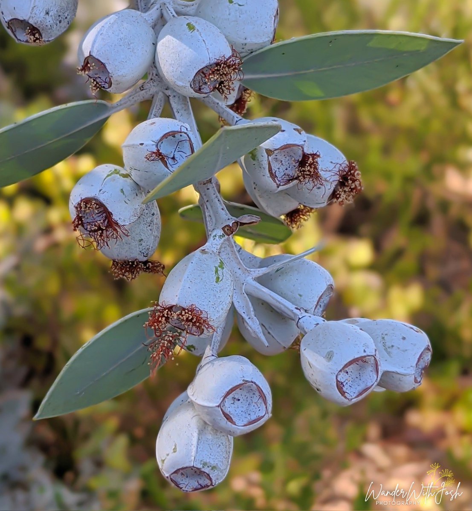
A gripper closing on the white waxy gum nut at pixel x=191, y=449 needs an opening of about 2.3 centimetres.
The depth of the brown stamen cluster at pixel x=178, y=322 is 26.8 centimetres.
The real width of the brown stamen cluster at pixel x=178, y=322 is roughly 2.0 centimetres.
The longest side of the grey-green eucalyptus leaf at pixel x=339, y=62 is approximately 7.3 centimetres.
The scene depth at the grey-green eucalyptus leaf at pixel x=339, y=62 is 30.1 centimetres.
The depth of the white waxy gum nut at pixel x=191, y=449 is 27.2 centimetres.
The grey-green eucalyptus leaf at pixel x=339, y=62 is roughly 2.1 centimetres across.
